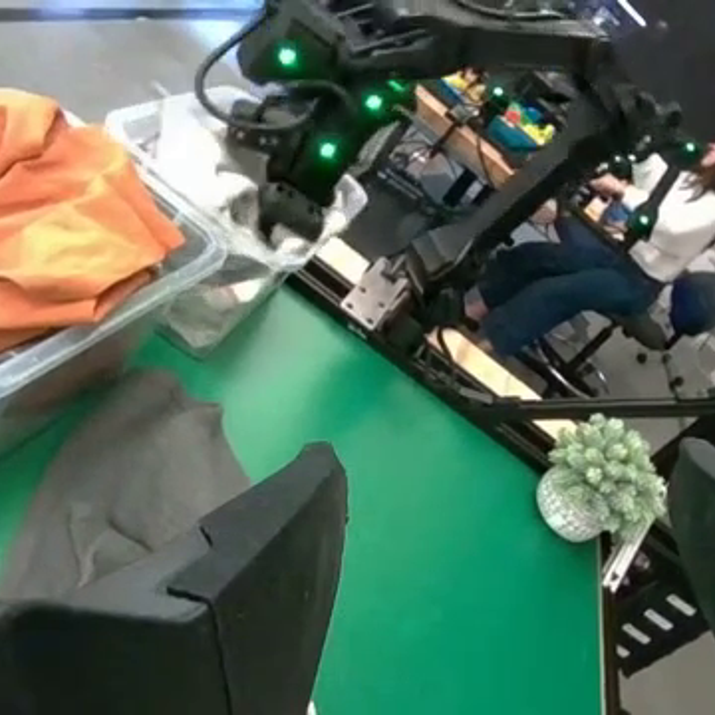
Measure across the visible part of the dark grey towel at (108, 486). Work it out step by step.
Real size: about 19.2 cm
Edge pixels: (2, 562), (219, 407)
Apparent size = sqrt((219 - 2)^2 + (562 - 407)^2) = 267 px
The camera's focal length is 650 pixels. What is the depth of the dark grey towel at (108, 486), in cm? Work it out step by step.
Depth = focal length * real size / apparent size = 650 * 19.2 / 267 = 46.7 cm
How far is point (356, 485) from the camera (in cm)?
65.5
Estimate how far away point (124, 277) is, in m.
0.378
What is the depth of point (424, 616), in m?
0.600
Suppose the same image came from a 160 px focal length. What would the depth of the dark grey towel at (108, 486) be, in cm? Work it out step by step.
Depth = focal length * real size / apparent size = 160 * 19.2 / 267 = 11.5 cm
